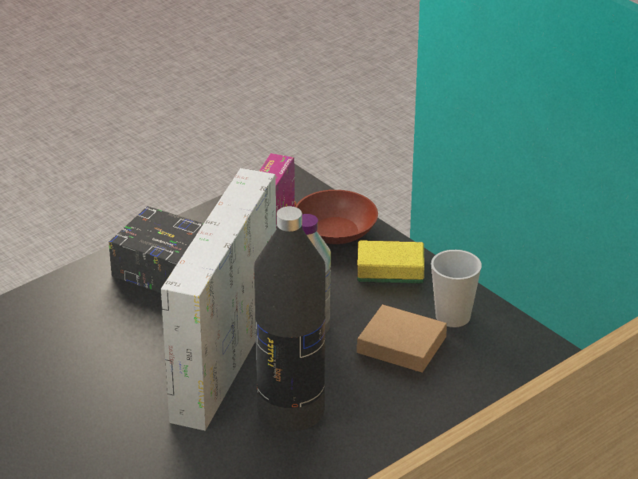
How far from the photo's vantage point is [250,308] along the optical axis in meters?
2.27

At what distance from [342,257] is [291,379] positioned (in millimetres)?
399

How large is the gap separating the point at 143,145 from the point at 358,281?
74.47 inches

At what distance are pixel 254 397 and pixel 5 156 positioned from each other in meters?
2.13

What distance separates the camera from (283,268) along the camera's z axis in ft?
6.70

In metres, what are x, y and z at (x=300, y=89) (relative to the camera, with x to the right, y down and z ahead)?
(-0.050, -0.399, 4.474)

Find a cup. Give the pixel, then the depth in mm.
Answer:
(454, 286), 2304 mm

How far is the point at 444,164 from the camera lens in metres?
2.86

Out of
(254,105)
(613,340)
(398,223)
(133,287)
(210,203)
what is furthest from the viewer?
(254,105)

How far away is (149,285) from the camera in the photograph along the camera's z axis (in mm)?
2421

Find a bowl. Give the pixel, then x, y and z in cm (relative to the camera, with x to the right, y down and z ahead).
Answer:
(340, 214), at (3.2, -3.8, 257.1)

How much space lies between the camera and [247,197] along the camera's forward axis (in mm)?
2227

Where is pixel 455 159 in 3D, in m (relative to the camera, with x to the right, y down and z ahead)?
(0.230, -0.135, 2.831)

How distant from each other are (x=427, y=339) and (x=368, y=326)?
0.280 ft

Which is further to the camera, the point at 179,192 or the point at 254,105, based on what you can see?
the point at 254,105

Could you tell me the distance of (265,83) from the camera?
449.7cm

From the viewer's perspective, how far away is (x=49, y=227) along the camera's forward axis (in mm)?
3948

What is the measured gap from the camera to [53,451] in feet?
7.04

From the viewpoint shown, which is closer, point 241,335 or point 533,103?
point 241,335
